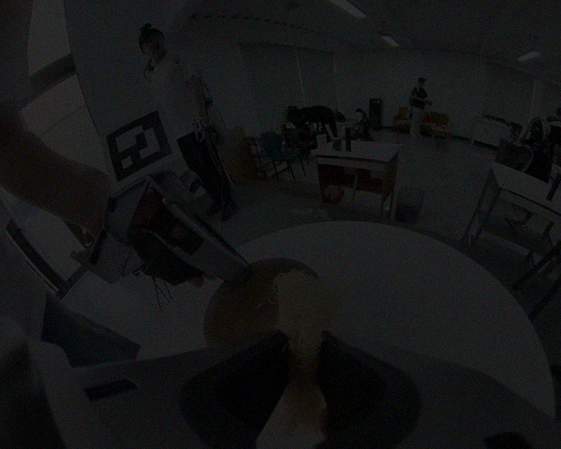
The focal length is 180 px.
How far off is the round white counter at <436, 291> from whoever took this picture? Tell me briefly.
It's 5.9 inches away.
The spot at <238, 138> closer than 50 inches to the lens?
No
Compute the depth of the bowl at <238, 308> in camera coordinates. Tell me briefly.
It's about 6.9 inches away.
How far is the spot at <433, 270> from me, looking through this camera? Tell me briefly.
The camera is 6.8 inches from the spot at <433, 270>.
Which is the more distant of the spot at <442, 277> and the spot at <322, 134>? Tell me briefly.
The spot at <322, 134>, by depth.
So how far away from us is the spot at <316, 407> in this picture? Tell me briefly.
About 3.3 inches.
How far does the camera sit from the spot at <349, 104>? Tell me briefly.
I'd say 204.9 inches.
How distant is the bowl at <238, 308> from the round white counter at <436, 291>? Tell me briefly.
Straight line: 9.0 inches.
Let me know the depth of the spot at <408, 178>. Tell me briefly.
88.5 inches from the camera.
